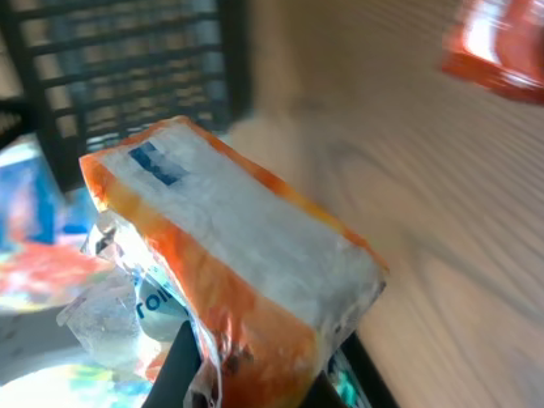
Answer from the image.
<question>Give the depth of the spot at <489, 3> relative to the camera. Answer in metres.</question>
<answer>0.145 metres</answer>
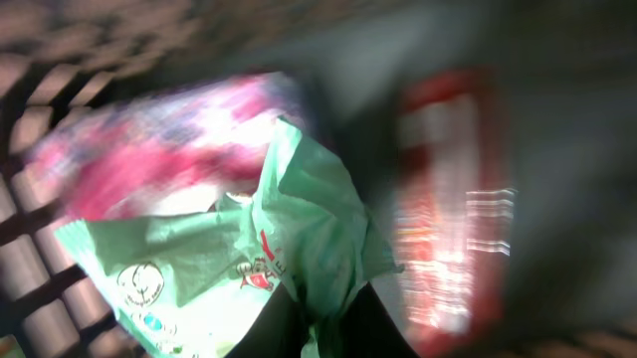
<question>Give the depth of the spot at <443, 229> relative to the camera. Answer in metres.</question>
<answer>0.219 metres</answer>
